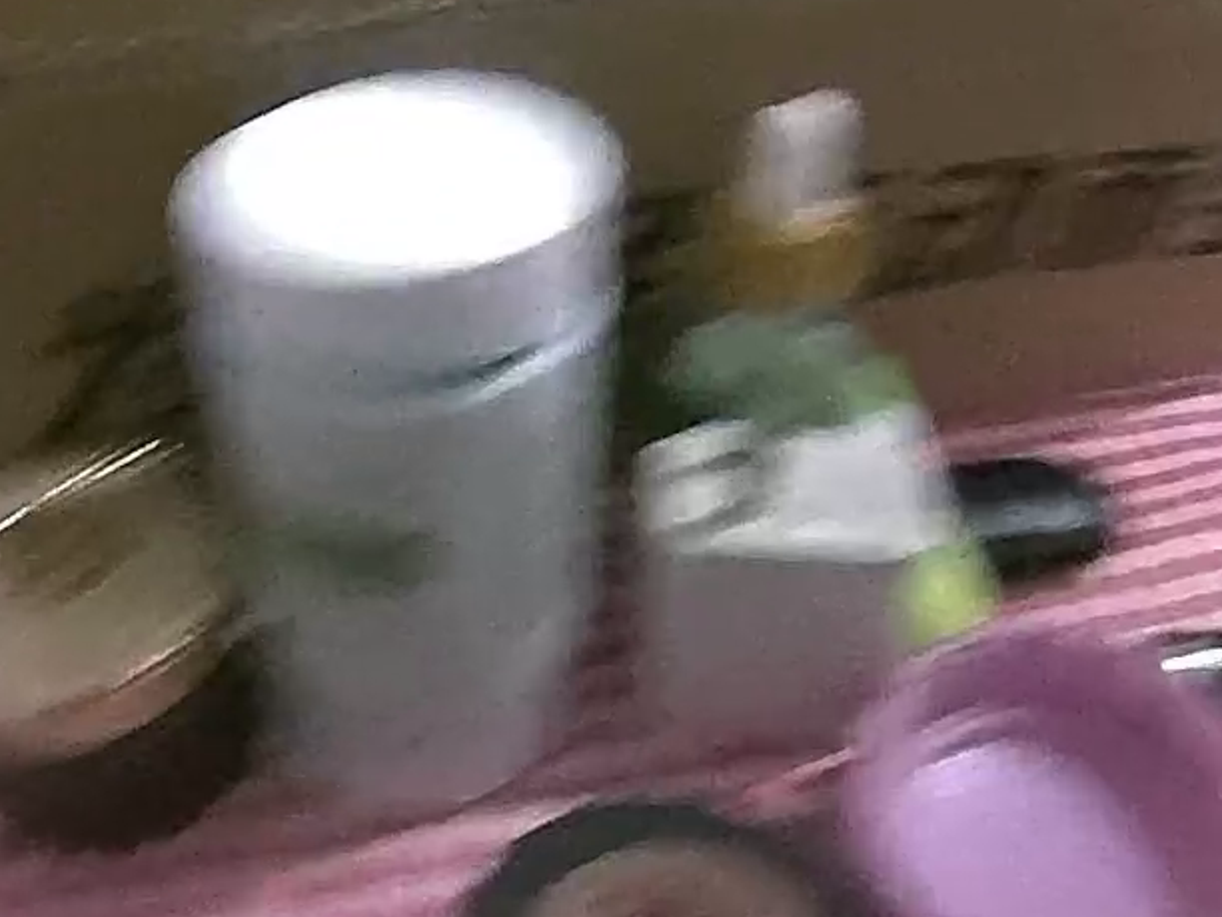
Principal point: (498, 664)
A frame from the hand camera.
Determine the vector, in m, from the camera's origin to the white bottle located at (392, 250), with components along x right, y down, z forward.
(-0.012, -0.049, 0.171)
